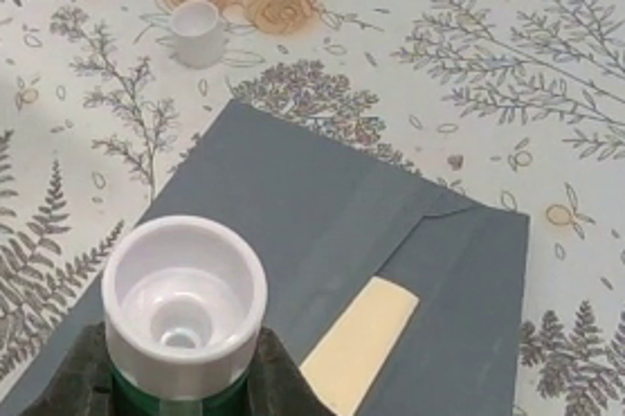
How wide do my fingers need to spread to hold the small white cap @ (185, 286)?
1.9 cm

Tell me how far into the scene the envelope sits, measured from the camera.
32.5 cm

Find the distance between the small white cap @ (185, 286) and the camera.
10.8 cm

